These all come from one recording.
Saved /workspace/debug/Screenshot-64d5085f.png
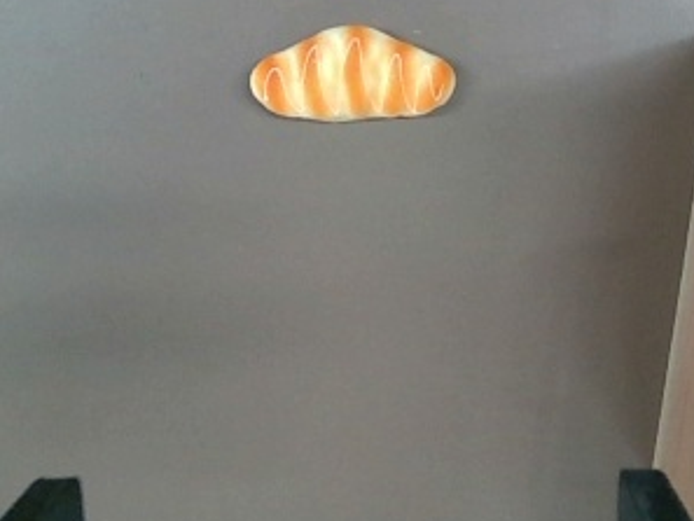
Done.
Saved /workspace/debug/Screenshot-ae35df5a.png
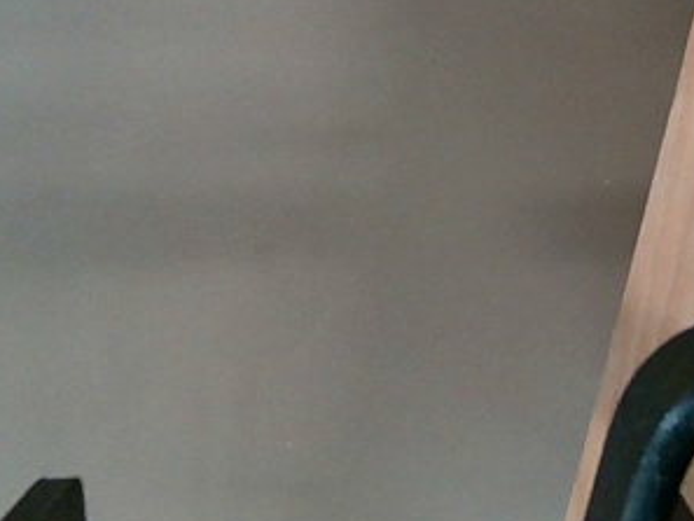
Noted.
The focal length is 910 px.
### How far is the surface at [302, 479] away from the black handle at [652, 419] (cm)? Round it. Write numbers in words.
thirty-four centimetres

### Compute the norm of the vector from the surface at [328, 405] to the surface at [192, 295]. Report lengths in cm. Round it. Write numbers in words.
eight centimetres

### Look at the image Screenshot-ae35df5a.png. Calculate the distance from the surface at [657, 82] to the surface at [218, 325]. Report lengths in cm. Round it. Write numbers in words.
twenty-two centimetres

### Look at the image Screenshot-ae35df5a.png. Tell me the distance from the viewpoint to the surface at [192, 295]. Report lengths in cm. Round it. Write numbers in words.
forty-one centimetres

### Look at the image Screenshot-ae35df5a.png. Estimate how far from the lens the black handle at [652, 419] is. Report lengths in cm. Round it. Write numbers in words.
thirteen centimetres

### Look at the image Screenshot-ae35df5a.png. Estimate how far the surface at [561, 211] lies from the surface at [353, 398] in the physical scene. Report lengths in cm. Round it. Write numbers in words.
thirteen centimetres

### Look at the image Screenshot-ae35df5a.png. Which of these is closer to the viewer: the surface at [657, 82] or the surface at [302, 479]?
the surface at [657, 82]

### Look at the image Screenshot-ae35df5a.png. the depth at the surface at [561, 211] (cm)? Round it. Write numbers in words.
thirty-nine centimetres

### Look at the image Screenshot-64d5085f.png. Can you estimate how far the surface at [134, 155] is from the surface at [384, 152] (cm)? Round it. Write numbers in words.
eighteen centimetres

